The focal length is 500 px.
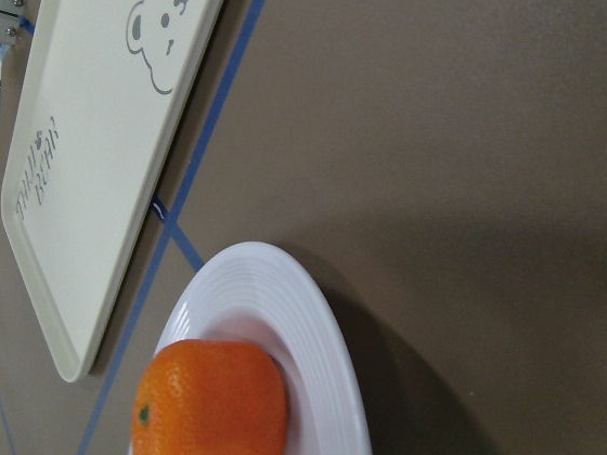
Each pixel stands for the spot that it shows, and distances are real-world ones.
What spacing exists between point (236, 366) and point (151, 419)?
0.036 m

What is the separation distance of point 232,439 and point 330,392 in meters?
0.049

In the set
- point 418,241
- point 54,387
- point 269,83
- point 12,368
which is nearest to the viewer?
point 418,241

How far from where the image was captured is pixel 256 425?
0.190 m

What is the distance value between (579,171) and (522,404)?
3.00 inches

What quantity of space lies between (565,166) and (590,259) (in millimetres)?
29

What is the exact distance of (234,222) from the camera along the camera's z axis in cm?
27.1

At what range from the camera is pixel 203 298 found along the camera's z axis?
234 mm

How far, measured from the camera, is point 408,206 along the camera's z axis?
194mm

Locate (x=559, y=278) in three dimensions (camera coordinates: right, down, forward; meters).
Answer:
(0.079, 0.016, 0.155)

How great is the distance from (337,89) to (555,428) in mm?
152

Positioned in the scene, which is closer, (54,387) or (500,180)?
(500,180)

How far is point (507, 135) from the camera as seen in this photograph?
16.7 cm

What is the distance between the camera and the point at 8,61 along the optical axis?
562 mm

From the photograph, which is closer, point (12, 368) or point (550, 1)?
point (550, 1)

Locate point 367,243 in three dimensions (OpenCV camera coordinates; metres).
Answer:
(0.027, 0.006, 0.208)

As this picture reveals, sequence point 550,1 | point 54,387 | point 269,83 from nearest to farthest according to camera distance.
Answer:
1. point 550,1
2. point 269,83
3. point 54,387

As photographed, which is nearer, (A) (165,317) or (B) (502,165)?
(B) (502,165)

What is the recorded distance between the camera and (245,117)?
10.41 inches

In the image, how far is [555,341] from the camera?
15.6 cm

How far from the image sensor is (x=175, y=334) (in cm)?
25.5

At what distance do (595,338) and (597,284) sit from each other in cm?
1.6

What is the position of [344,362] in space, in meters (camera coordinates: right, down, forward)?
(0.013, 0.042, 0.157)
